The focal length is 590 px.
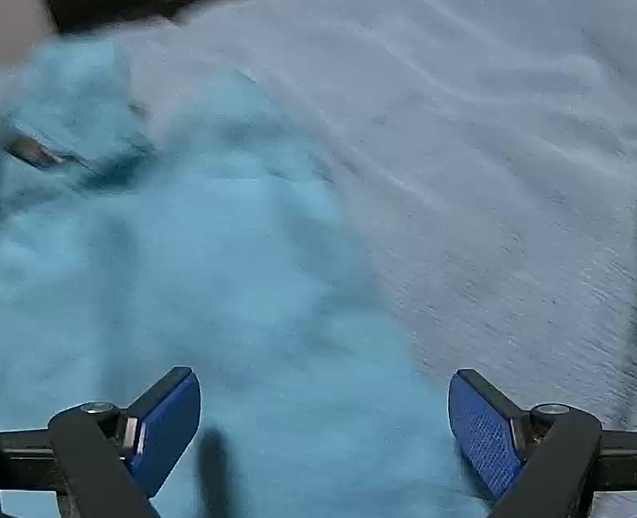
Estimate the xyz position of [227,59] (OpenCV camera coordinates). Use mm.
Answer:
(-95, -207, 607)

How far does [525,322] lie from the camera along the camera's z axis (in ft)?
0.755

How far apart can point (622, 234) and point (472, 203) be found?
0.078m

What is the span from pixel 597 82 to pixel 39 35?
1939 millimetres

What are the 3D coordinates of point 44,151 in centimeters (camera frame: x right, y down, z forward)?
(-21.0, -8.1, 43.0)

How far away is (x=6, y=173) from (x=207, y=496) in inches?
13.57

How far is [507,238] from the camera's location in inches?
10.61

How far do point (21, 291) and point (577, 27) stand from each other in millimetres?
420

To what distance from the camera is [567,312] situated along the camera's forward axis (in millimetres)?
227

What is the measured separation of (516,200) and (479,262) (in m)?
0.045

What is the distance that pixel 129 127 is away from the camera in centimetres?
45.8

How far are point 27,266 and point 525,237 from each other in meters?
0.291

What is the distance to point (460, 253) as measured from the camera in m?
0.273

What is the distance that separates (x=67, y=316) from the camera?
296mm

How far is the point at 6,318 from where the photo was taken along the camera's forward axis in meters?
0.315

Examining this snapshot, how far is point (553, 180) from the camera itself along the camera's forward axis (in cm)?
28.8

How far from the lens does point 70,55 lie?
19.92 inches

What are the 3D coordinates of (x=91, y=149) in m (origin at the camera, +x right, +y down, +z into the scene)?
(-0.175, -0.083, 0.442)
